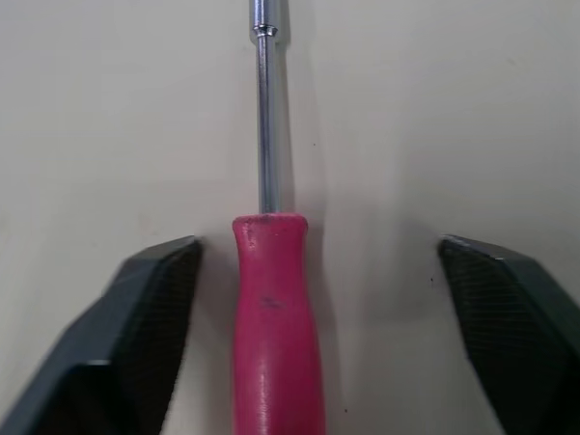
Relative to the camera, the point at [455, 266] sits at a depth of 91mm.
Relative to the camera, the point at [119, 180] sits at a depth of 103mm.
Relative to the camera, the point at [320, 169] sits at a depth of 103mm.
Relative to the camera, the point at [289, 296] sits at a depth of 85mm.
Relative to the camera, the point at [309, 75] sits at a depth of 109mm.
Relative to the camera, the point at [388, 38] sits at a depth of 112mm.
